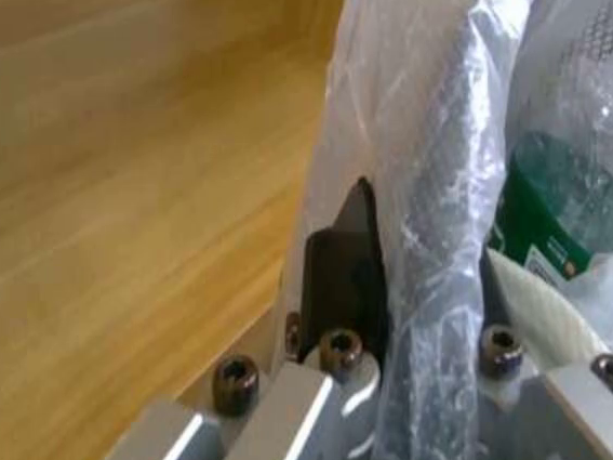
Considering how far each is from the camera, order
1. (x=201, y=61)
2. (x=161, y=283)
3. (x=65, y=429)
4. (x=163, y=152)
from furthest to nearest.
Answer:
(x=201, y=61) → (x=163, y=152) → (x=161, y=283) → (x=65, y=429)

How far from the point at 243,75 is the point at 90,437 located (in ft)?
1.053

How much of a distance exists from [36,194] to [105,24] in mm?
185

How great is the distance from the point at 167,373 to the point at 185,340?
2.3 centimetres

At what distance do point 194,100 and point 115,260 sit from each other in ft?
0.543

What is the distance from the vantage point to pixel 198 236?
0.430 metres

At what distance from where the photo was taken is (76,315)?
367 mm

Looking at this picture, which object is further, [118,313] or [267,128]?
[267,128]

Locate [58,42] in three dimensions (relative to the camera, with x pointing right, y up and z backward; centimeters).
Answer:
(-23.0, 13.1, -50.6)

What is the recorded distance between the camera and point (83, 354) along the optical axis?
1.163 feet

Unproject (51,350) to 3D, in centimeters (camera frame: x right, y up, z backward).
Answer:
(-16.4, -5.8, -35.0)

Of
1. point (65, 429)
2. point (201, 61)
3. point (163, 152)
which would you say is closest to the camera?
point (65, 429)

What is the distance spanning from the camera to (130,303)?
0.382 m

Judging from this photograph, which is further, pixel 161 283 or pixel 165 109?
pixel 165 109

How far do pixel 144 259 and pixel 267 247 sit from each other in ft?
0.318

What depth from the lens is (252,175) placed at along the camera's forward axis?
48.2 cm

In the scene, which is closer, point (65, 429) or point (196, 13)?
point (65, 429)

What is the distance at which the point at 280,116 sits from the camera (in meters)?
0.534

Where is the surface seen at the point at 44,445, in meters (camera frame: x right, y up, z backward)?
(-0.153, -0.095, -0.319)

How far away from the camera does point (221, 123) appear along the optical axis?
50.8 cm

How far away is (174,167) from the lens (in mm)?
462

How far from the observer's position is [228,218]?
1.471 feet

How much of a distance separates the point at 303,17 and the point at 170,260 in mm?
296
